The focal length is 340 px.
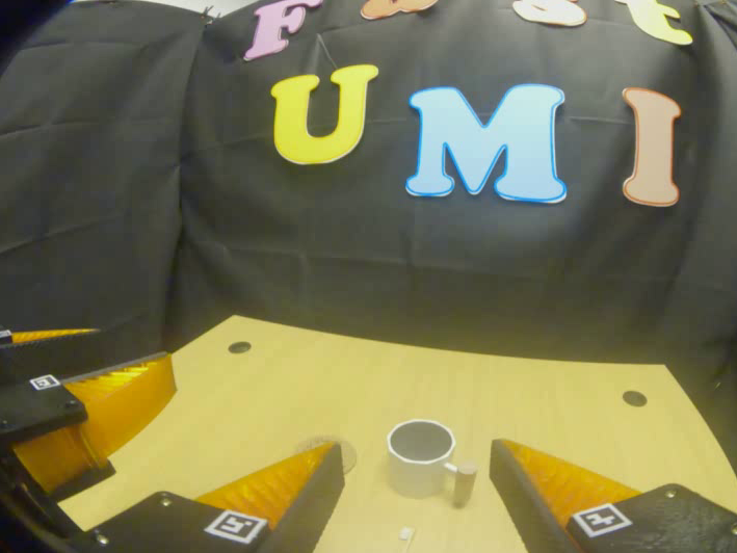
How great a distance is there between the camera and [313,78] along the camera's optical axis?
2.510ft

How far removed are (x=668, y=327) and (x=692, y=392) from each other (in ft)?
0.817

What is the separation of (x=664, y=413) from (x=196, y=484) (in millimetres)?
773

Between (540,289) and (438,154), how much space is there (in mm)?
408

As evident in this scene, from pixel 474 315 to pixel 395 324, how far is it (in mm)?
201

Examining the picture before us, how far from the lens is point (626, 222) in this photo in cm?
57.7

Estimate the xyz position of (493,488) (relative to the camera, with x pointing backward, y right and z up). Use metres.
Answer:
(-0.330, 0.151, -0.298)

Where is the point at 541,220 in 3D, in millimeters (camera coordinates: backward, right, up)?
(-647, 356, 143)

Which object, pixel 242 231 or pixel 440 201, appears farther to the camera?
pixel 242 231

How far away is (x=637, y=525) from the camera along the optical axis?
41 millimetres

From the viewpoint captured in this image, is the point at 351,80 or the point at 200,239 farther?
the point at 200,239

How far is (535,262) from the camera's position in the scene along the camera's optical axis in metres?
0.673

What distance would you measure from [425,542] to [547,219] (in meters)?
0.681

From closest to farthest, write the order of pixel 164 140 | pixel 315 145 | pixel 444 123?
pixel 444 123 < pixel 315 145 < pixel 164 140

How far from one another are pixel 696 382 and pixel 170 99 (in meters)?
2.002

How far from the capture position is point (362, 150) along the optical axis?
0.783m

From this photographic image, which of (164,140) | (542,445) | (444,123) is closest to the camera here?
(542,445)

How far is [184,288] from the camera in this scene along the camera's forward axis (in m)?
1.027

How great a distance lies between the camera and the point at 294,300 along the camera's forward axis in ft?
3.167

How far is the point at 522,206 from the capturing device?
659mm

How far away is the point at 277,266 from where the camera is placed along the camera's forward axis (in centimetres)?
96.5

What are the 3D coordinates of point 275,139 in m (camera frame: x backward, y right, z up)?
(-0.852, -0.259, 0.429)

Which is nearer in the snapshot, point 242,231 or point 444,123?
point 444,123
